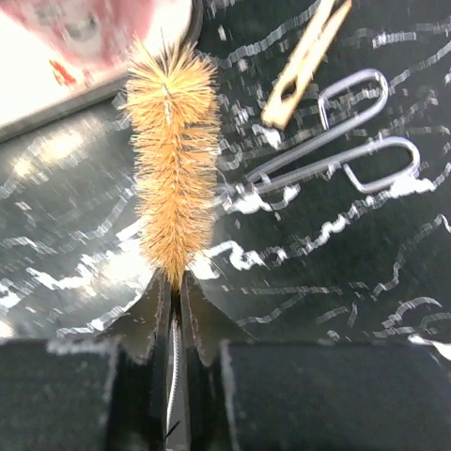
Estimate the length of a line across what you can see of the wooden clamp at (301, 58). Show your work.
True size ~ 2.0 cm
Opposite edges: (291, 53), (318, 67)
Size in pixels = sqrt((318 - 291)**2 + (67 - 53)**2) = 30 px
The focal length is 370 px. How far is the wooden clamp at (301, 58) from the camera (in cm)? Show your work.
Depth = focal length * true size / size in pixels = 370 * 2.0 / 30 = 24.7 cm
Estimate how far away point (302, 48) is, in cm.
24.3
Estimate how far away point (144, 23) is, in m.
0.250
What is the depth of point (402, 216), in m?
0.256
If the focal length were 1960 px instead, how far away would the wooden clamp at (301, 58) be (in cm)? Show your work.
Depth = focal length * true size / size in pixels = 1960 * 2.0 / 30 = 130.7 cm
